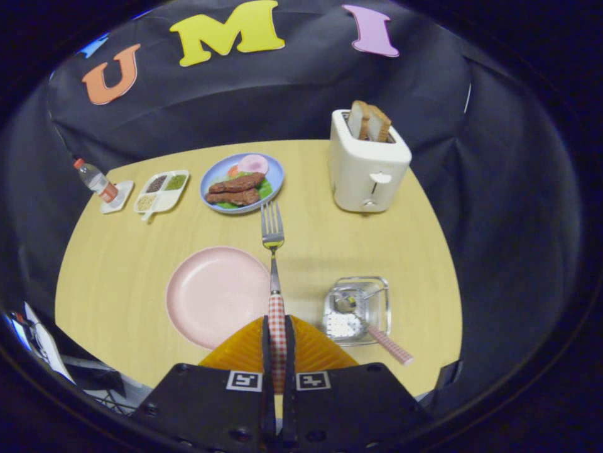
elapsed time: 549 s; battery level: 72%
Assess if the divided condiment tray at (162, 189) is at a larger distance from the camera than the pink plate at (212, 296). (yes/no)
yes
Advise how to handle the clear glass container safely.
Grip it gently and keep it level, since glass can break and the utensil resting in it could fall out.
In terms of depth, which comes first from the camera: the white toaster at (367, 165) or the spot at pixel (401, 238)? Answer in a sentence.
I'd say the white toaster at (367, 165).
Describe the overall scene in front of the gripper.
A light wood-coloured table is laid out with dishes of food, an empty plate, a toaster, a bottle and a clear glass container. The gripper is holding a fork over the table. Behind it hangs a dark cloth backdrop decorated with large colourful letters.
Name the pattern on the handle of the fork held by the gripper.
Red and white checks
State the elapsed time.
549 s
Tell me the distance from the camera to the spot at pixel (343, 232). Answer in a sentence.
The camera is 398 millimeters from the spot at pixel (343, 232).
